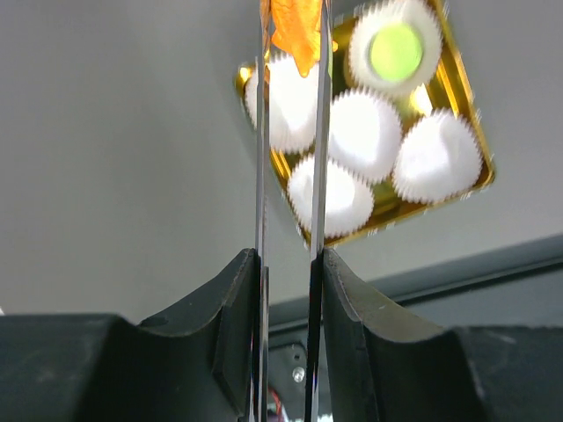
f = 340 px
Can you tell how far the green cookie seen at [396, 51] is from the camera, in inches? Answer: 11.0in
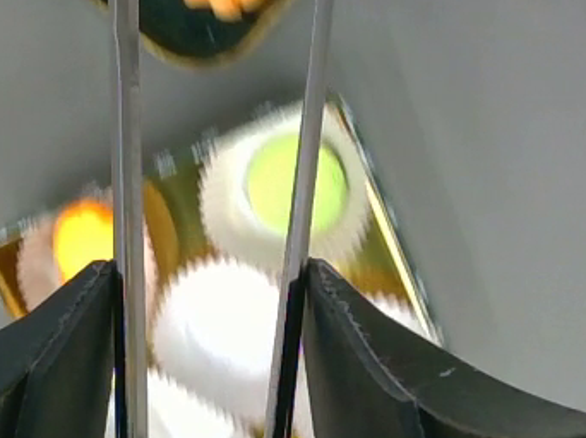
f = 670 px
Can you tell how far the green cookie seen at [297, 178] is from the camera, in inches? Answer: 11.6in
